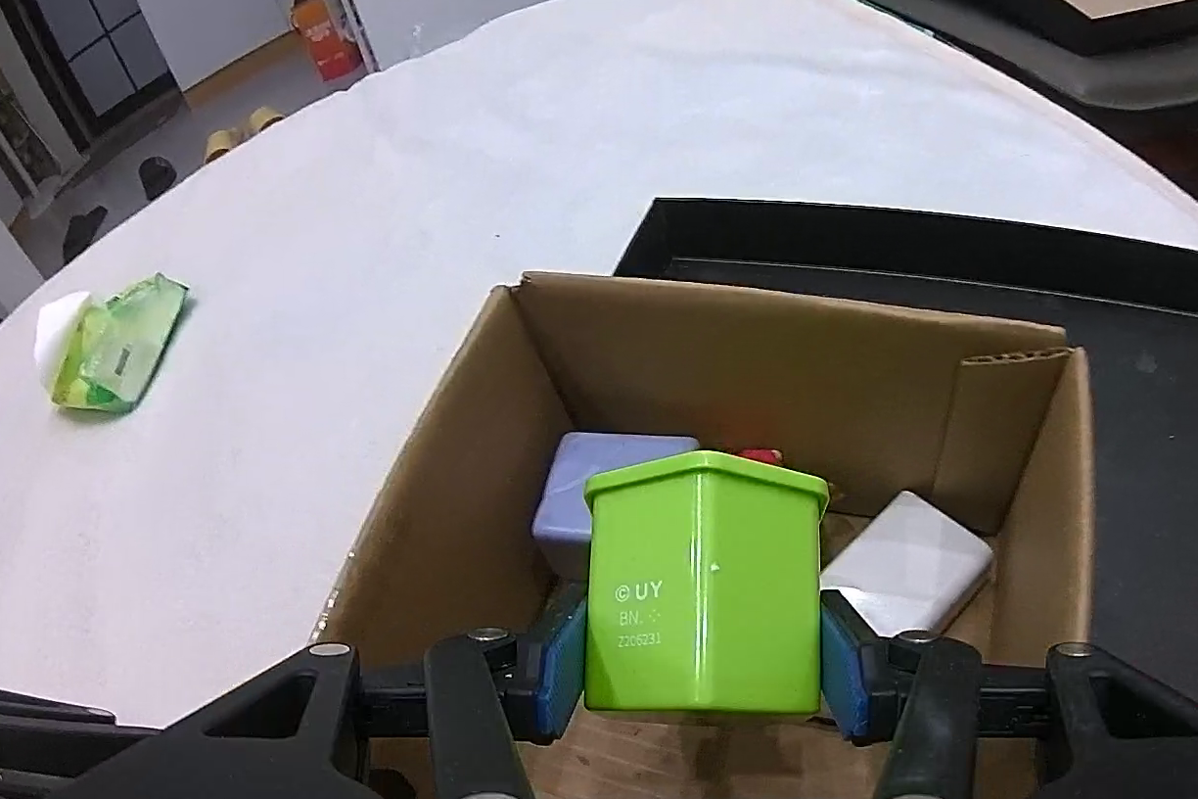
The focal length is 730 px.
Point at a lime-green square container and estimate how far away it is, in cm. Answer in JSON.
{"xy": [705, 594], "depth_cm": 11.5}
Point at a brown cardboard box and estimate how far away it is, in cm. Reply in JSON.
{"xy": [783, 350], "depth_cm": 18.4}
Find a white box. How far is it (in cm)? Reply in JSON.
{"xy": [910, 565], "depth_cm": 19.7}
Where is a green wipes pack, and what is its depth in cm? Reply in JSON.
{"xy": [113, 354], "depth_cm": 34.0}
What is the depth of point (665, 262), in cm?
32.4
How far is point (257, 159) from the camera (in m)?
0.515
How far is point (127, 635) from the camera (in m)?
0.249
